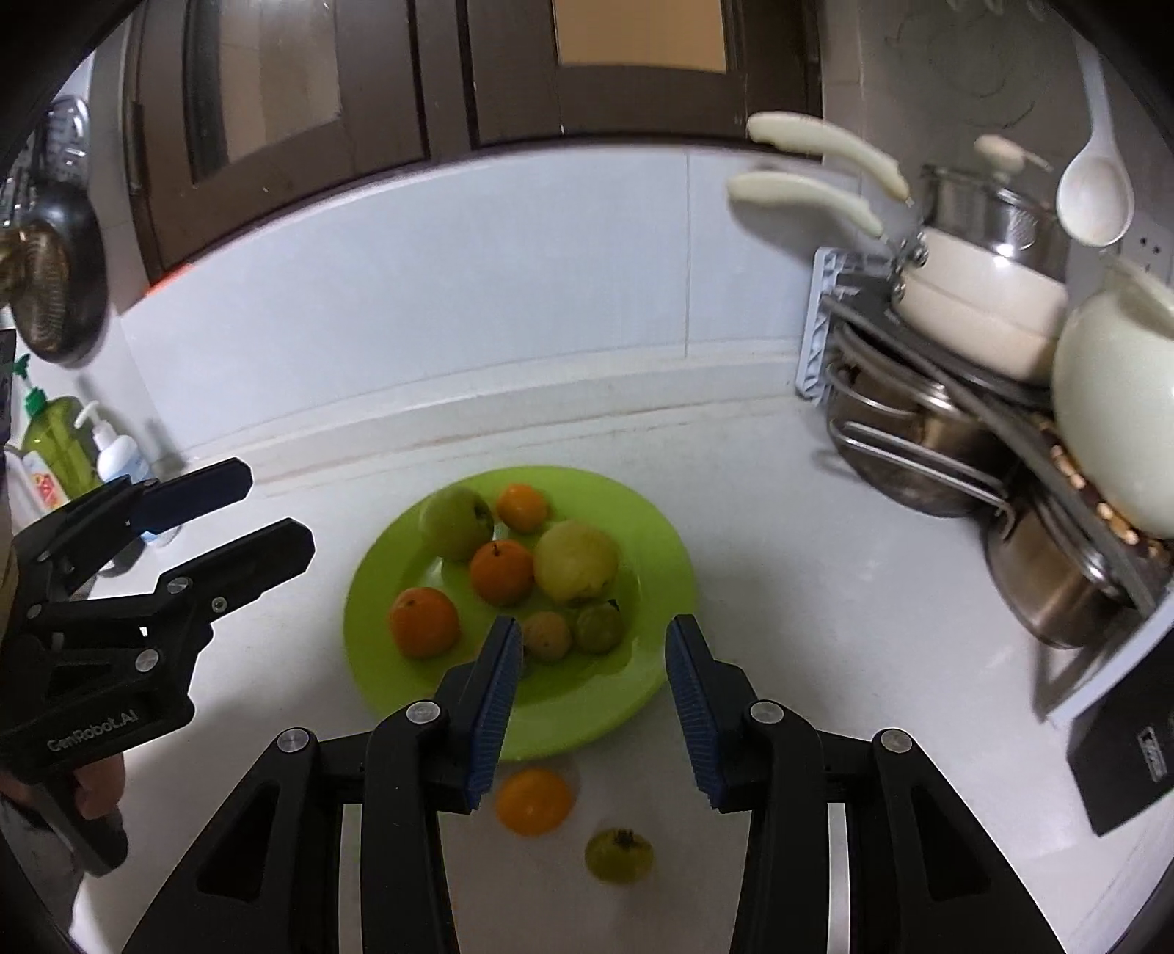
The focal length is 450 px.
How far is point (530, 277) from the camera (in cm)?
34.5
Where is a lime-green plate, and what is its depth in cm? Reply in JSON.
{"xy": [569, 704], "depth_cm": 21.5}
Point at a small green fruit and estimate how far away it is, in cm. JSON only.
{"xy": [454, 518], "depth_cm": 27.8}
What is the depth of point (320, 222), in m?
0.268
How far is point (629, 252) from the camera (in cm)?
34.2
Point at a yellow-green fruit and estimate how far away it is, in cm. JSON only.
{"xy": [577, 558], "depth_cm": 24.6}
